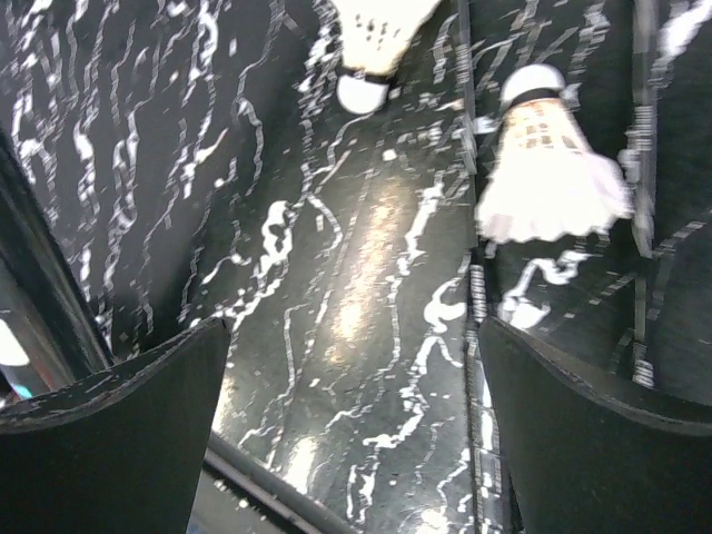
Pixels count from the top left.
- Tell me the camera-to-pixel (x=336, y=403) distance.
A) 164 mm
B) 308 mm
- B
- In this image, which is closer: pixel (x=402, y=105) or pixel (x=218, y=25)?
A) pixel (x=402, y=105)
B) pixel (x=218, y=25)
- A
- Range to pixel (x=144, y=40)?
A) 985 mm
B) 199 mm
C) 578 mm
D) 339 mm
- D
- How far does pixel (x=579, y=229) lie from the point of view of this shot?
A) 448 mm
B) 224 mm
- B
